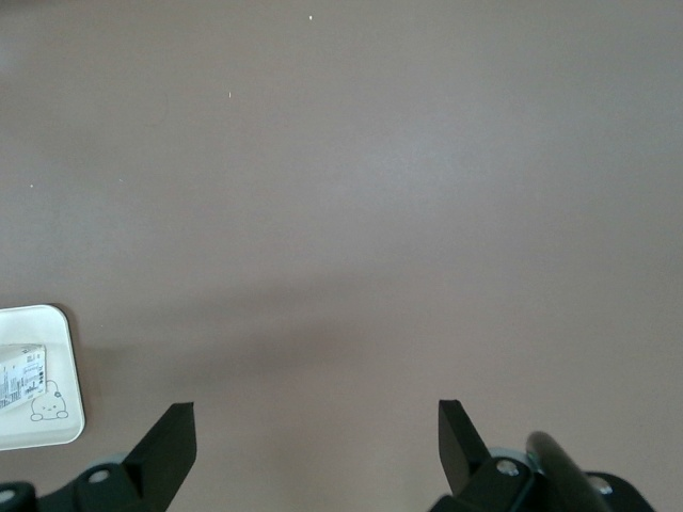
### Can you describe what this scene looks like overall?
The view is mostly a plain, greyish-brown surface with soft shadows and a few tiny pale specks. A pale item with rounded corners is partly visible at the left edge, with a printed package on it. Black gripper parts reach in from the bottom.

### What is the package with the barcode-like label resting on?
It is resting on a white tray with a little cartoon animal drawn on it.

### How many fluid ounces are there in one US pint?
16 US fluid ounces

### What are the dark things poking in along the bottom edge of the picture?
The gripper's black fingers

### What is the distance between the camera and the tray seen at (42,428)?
0.634 m

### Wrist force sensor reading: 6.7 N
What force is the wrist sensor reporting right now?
6.7 N

